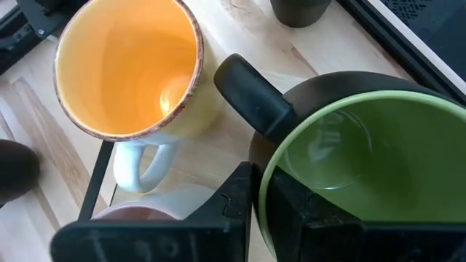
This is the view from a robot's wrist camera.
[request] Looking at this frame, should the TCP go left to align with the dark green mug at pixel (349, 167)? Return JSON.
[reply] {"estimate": false}
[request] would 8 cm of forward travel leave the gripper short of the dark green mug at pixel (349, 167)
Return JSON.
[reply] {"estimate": false}
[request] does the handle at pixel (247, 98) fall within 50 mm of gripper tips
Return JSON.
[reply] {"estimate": true}
